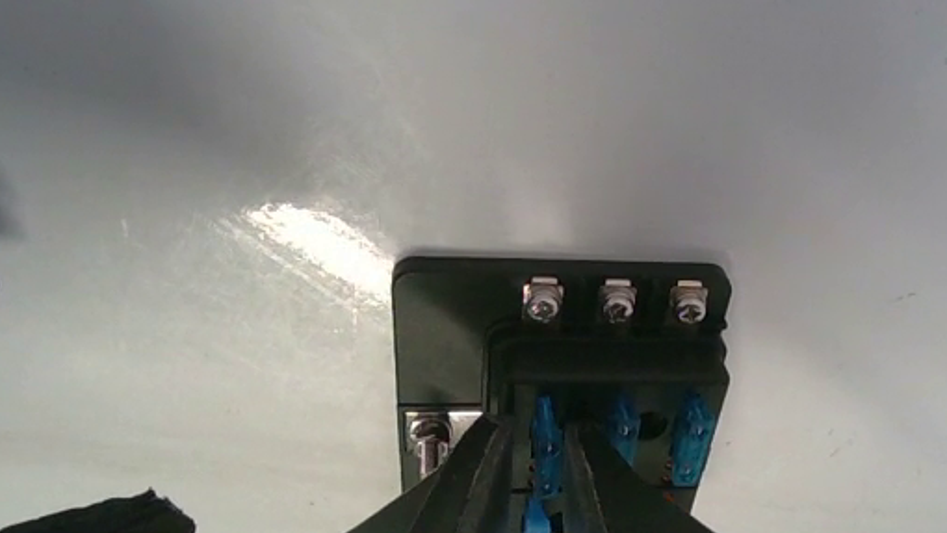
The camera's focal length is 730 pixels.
Quick one: fingertip distance to the blue fuse at (695, 426)? (in centimeters)
=> 3.5
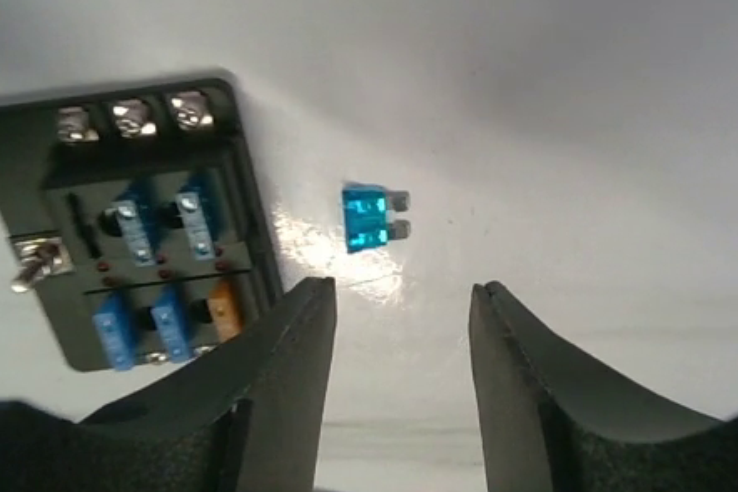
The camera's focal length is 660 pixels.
Quick one: fingertip distance to the blue fuse at (114, 327)? (in centimeters)
=> 7.3
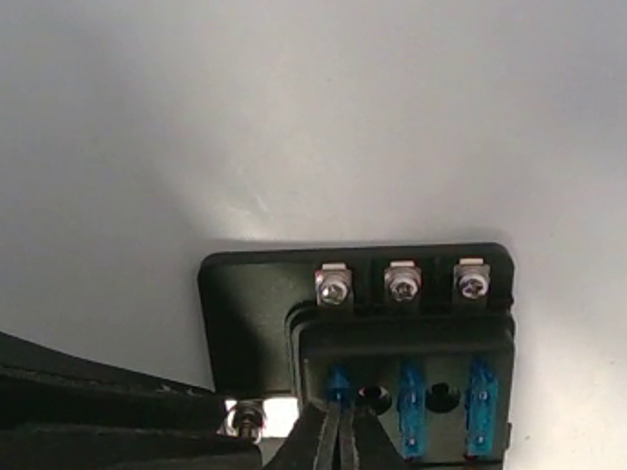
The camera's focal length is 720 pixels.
Quick one: fingertip distance to the blue fuse at (482, 383)? (in centimeters)
=> 3.3
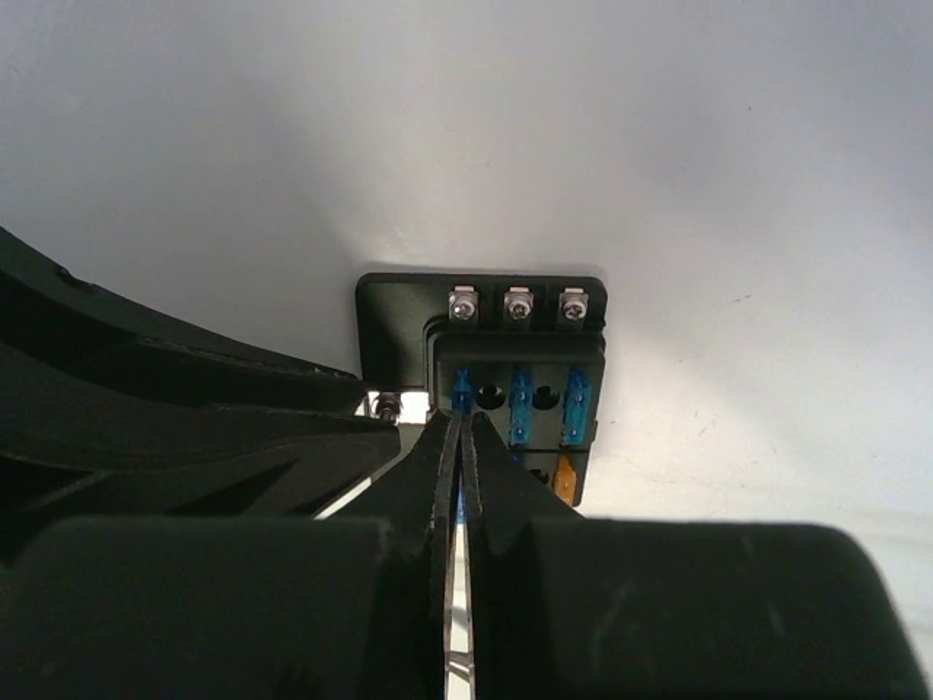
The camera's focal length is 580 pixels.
Quick one: fingertip distance to the blue fuse at (578, 397)? (in centimeters)
=> 3.4
